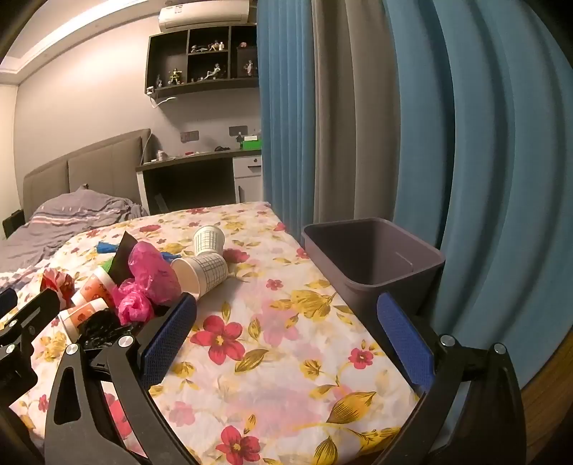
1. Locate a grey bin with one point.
(376, 261)
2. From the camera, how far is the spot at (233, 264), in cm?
about 42.3 centimetres
